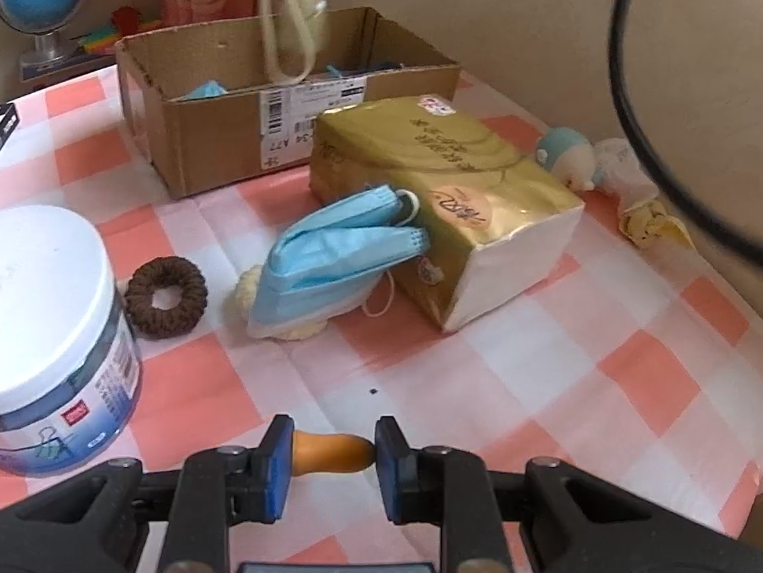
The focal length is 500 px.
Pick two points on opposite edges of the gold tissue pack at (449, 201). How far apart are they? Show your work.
Real size: about 14.3 cm
Opposite edges: (355, 105), (531, 285)
Apparent size = sqrt((531 - 355)^2 + (285 - 105)^2) = 252 px
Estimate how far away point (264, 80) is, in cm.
39.9
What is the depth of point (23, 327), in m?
0.151
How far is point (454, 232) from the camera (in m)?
0.214
